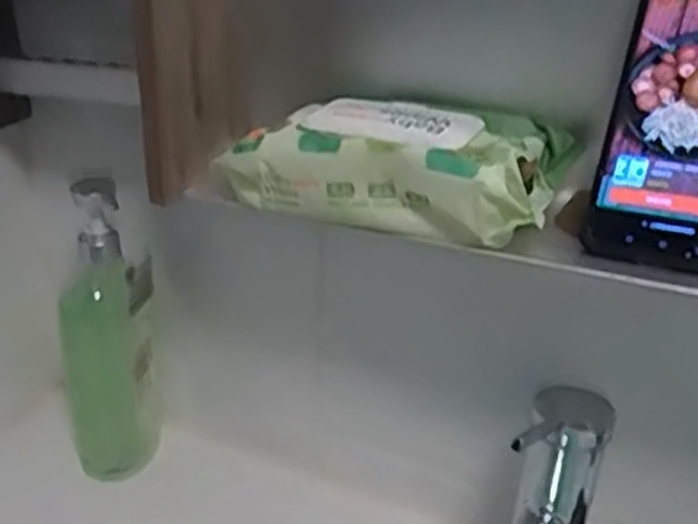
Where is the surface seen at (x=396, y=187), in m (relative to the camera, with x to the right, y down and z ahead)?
(0.023, -0.039, 0.467)

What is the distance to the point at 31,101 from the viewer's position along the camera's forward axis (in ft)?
2.124

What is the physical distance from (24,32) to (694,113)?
1.774 ft

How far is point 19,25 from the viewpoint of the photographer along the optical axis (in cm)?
69.4

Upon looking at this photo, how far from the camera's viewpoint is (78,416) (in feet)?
2.428

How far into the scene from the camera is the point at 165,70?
512 millimetres

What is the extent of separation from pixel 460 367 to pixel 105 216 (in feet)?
1.020

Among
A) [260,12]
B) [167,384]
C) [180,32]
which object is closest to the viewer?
[180,32]

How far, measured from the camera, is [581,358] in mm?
634

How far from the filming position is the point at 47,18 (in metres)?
0.701

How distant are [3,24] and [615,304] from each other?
53.5 cm

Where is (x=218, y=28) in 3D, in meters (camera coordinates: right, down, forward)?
(-0.091, -0.157, 0.569)

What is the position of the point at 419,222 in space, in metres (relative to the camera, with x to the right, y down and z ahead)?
(0.036, -0.020, 0.476)

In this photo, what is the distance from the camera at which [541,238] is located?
50.2 centimetres

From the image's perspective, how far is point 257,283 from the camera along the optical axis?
0.683 meters

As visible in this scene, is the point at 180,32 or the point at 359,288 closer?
the point at 180,32

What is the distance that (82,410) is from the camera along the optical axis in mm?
736

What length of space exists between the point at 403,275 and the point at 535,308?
0.097 meters

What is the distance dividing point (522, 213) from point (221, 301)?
33.6 centimetres

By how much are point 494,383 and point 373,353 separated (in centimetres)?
9.6

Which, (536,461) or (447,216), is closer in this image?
(447,216)

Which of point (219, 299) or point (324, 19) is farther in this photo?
point (219, 299)

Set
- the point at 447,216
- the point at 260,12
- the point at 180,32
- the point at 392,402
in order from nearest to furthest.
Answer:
the point at 447,216
the point at 180,32
the point at 260,12
the point at 392,402
